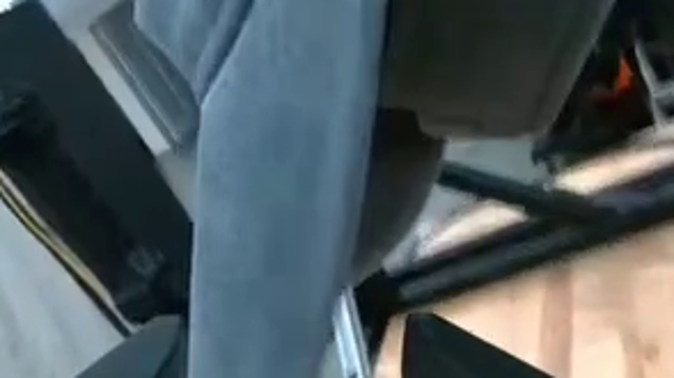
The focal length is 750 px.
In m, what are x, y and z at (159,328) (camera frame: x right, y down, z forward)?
(-0.024, 0.019, 0.095)

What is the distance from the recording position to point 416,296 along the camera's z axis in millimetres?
735

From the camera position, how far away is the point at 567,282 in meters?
0.648

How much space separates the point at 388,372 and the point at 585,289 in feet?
0.591

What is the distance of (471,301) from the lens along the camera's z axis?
27.75 inches

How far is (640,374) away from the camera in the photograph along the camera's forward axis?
1.673 ft

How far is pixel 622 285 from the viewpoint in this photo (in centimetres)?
60.7

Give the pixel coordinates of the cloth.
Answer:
(271,143)

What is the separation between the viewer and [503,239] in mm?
733

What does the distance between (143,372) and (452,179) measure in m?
0.610

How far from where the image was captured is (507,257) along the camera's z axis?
703 millimetres

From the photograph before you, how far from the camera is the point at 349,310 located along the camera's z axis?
70.0 cm

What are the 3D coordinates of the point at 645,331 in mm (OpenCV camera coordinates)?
(211, 100, 545)
